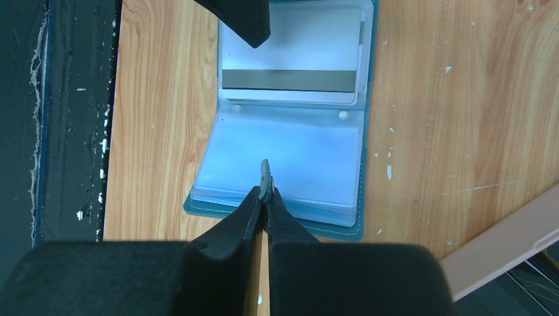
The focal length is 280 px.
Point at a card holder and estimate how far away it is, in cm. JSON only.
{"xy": [294, 85], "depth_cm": 17.3}
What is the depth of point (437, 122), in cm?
17.0
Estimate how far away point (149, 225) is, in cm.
21.9
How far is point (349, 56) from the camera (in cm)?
16.5
